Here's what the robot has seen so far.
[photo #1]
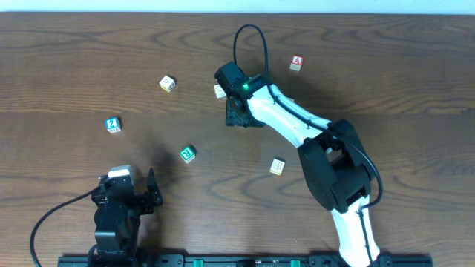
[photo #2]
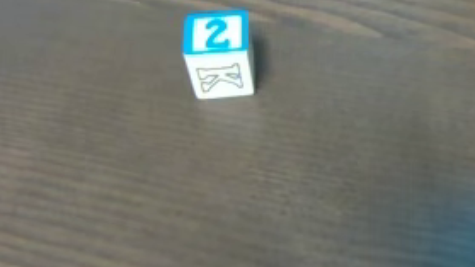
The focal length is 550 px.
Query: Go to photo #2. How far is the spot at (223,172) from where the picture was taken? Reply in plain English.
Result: Measured from the camera, the spot at (223,172) is 0.256 metres away.
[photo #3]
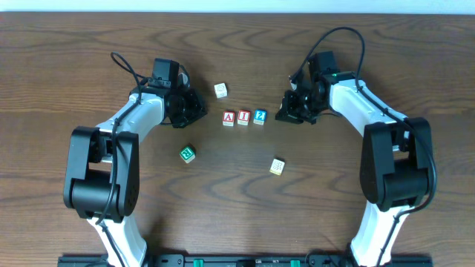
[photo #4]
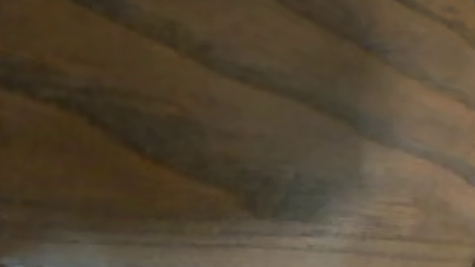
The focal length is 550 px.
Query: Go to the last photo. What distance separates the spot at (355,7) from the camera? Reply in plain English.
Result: From where the picture was taken, the spot at (355,7) is about 0.099 metres away.
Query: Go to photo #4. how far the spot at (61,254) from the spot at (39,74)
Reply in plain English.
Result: Straight-line distance, the spot at (61,254) to the spot at (39,74): 0.029 metres.
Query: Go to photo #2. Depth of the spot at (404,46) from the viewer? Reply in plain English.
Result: The estimated depth of the spot at (404,46) from the camera is 0.291 metres.
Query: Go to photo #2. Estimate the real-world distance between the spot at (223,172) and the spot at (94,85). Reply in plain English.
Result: The 3D distance between the spot at (223,172) and the spot at (94,85) comes to 0.090 metres.
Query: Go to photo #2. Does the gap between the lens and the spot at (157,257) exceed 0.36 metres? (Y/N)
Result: N
